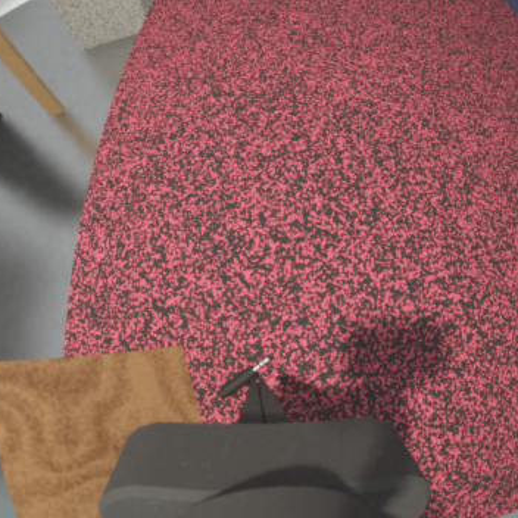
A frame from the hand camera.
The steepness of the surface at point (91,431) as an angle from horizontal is 58 degrees.
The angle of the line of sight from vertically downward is 18 degrees.
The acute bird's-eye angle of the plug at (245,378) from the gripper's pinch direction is 38 degrees.
